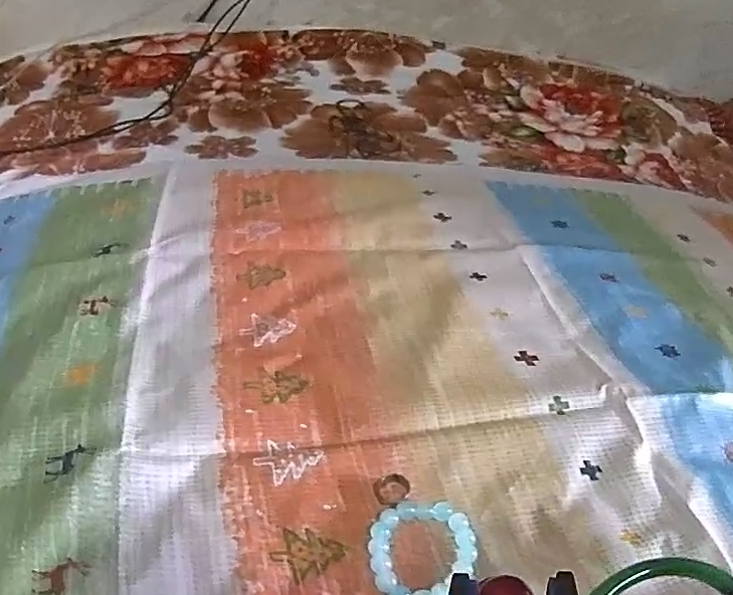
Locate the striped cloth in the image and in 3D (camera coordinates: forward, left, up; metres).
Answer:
[400, 345], at (0.464, -0.026, -0.036)

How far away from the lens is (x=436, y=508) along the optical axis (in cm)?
34.1

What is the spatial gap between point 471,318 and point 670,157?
0.666m

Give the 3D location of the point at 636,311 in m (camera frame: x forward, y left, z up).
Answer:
(0.546, -0.253, -0.006)

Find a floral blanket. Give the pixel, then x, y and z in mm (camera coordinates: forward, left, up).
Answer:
(340,93), at (893, 50, 305)

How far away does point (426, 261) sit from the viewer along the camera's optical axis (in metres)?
0.571

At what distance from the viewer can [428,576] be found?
303 millimetres

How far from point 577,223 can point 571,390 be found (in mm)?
323

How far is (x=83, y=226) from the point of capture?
0.574m

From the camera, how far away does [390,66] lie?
0.948 m

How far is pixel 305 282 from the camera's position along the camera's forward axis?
523 mm

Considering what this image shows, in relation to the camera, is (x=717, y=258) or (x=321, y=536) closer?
(x=321, y=536)

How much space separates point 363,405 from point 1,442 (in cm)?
25.0

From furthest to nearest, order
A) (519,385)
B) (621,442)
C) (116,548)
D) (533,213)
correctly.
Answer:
1. (533,213)
2. (519,385)
3. (621,442)
4. (116,548)

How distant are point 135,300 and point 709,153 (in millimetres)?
974

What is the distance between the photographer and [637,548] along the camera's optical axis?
32.0 centimetres

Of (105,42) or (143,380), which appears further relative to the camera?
(105,42)

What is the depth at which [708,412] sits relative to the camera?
1.416 ft

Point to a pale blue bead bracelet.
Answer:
(422, 553)

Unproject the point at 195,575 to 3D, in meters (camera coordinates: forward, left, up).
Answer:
(0.291, 0.095, -0.137)
